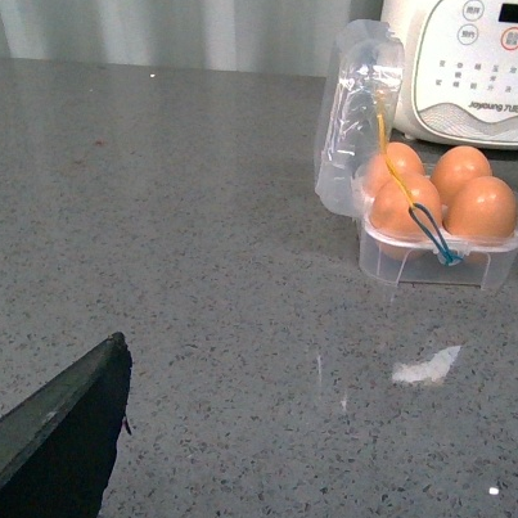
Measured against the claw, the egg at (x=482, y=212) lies right.
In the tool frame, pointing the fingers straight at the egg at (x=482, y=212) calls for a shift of 0.103 metres to the right and 0.064 metres down.
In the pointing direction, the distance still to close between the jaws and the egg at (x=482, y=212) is 0.192 metres.
